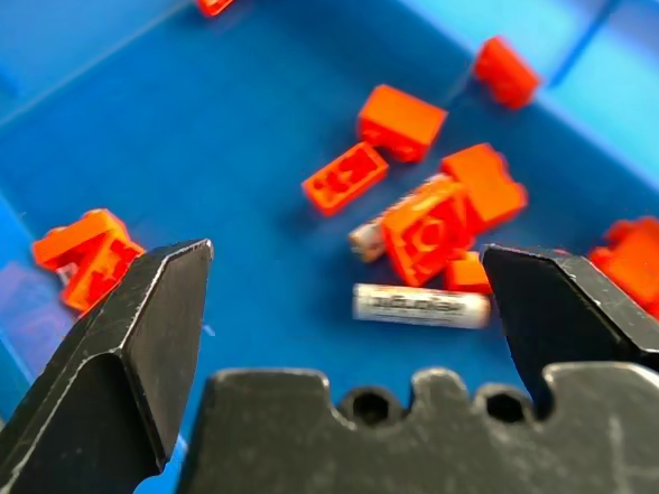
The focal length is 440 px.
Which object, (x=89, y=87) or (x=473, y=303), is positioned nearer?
(x=473, y=303)

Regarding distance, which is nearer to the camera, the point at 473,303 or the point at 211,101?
the point at 473,303

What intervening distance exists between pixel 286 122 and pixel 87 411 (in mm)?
182

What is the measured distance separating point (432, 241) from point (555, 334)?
0.10 meters

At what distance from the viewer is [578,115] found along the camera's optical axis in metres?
0.20

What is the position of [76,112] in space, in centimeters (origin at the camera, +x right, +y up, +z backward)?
(-12.8, 6.8, -21.9)

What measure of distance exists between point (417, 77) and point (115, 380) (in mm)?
205

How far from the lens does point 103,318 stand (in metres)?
0.06

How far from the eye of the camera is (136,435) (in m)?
0.07

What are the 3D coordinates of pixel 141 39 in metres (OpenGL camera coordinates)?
(-0.101, 0.112, -0.232)

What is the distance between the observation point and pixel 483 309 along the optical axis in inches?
6.71

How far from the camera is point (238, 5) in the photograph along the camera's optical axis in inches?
9.44

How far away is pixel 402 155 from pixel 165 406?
161 mm

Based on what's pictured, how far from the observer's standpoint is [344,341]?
0.18m

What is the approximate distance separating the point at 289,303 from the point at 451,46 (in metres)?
0.15

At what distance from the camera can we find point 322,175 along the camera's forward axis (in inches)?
7.58

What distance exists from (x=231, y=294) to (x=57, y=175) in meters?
0.11

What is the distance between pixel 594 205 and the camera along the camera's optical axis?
0.20m

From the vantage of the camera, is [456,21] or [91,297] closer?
[91,297]

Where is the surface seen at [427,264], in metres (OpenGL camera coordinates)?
(0.039, -0.007, -0.178)

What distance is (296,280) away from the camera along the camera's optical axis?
7.49 inches
